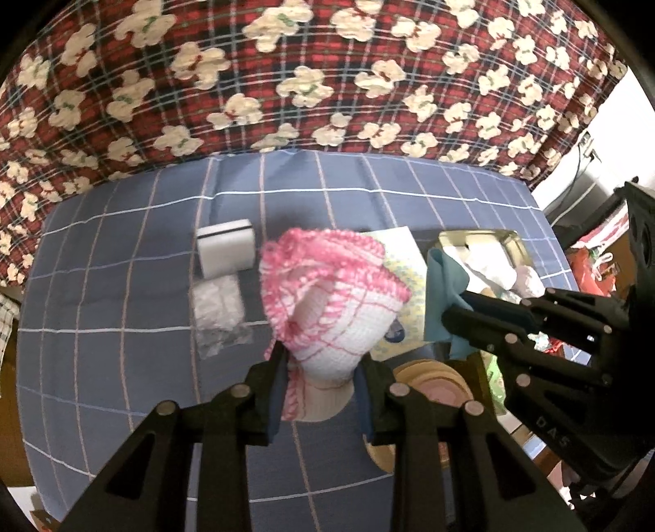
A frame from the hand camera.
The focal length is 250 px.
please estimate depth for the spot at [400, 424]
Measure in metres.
0.065 metres
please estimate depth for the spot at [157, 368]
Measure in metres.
0.209 metres
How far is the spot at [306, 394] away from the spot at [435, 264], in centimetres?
11.1 centimetres
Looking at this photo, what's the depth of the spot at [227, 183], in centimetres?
33.2 centimetres
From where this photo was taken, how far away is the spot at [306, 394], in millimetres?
116 millimetres
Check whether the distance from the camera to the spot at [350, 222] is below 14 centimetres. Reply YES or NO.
NO
